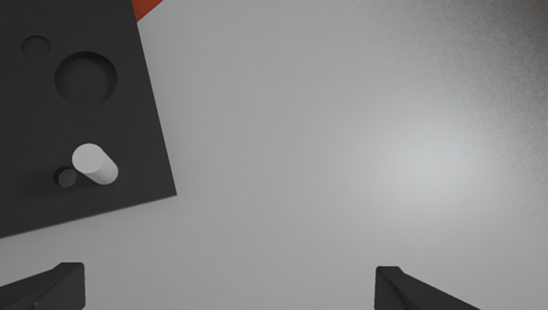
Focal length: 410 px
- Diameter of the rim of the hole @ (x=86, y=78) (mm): 51 mm
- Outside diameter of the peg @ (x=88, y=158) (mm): 21 mm
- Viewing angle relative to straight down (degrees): 17 deg
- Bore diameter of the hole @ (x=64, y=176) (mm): 18 mm
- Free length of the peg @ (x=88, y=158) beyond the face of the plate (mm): 59 mm
